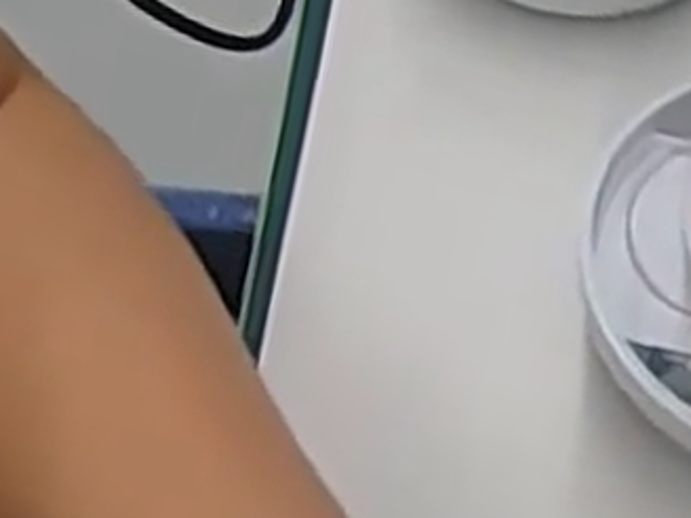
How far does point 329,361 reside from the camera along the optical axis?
43.6 cm

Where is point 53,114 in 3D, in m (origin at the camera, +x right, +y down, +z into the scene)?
(-0.073, -0.037, 0.418)

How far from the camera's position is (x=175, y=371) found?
368mm

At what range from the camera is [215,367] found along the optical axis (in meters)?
0.375

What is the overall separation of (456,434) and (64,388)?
11.3 centimetres

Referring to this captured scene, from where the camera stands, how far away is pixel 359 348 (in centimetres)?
43.8

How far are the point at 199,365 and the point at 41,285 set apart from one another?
39 millimetres

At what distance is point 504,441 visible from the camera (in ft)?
1.400

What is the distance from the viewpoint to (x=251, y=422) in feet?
1.203

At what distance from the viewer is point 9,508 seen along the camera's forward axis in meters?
0.356

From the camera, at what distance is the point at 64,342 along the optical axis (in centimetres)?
36.3

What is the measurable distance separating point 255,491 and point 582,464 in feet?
0.356

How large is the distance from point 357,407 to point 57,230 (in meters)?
0.096

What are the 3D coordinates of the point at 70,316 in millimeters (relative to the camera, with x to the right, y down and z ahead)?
(-60, 12, 369)

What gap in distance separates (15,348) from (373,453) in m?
0.107

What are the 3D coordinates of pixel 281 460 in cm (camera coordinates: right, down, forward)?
(-1.3, 4.4, 36.0)

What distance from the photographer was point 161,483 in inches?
13.66
